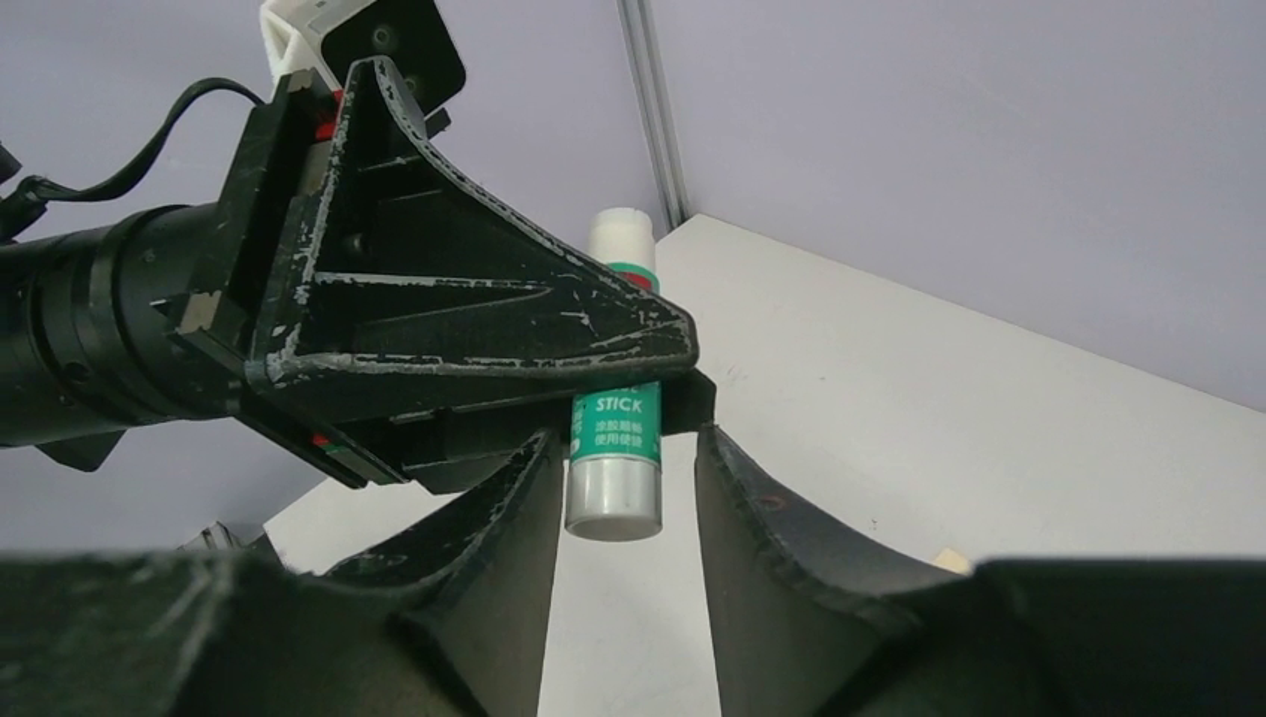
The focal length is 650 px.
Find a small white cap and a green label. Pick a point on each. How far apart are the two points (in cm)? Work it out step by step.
Small white cap: pixel (621, 235), depth ~ 15.7 cm
Green label: pixel (612, 414), depth ~ 13.3 cm
Offset in the image plane ~ 4.2 cm
Depth offset = 15.7 - 13.3 = 2.4 cm
Straight-line distance = sqrt(offset in the image plane**2 + depth offset**2) = sqrt(4.2**2 + 2.4**2) = 4.8 cm
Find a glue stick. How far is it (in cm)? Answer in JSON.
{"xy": [612, 474], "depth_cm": 12.8}
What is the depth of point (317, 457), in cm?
16.1
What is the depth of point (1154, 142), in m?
0.486
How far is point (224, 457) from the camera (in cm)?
71.2
